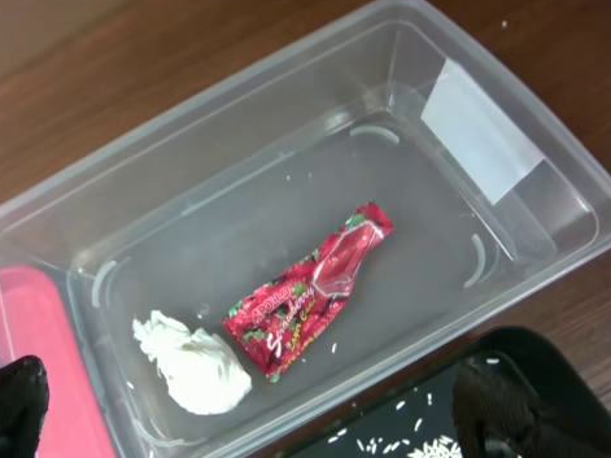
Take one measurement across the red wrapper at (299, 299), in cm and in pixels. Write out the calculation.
Real size ~ 13.5 cm
Edge pixels: (247, 352), (384, 214)
Size in the image = sqrt((384 - 247)**2 + (352 - 214)**2) = 194 px
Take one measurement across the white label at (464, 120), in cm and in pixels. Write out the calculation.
Real size ~ 7.9 cm
Edge pixels: (434, 87), (518, 180)
Size in the image = sqrt((518 - 434)**2 + (180 - 87)**2) = 125 px
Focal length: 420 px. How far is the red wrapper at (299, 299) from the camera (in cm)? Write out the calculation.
Distance = focal length * real size / size in the image = 420 * 13.5 / 194 = 29.2 cm
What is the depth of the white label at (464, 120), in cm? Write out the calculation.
Distance = focal length * real size / size in the image = 420 * 7.9 / 125 = 26.5 cm
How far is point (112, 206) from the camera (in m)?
0.30
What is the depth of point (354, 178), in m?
0.32
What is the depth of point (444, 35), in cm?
24.4
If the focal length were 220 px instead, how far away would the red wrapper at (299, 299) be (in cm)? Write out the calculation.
Distance = focal length * real size / size in the image = 220 * 13.5 / 194 = 15.3 cm
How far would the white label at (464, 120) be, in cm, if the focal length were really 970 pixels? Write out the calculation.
Distance = focal length * real size / size in the image = 970 * 7.9 / 125 = 61.3 cm
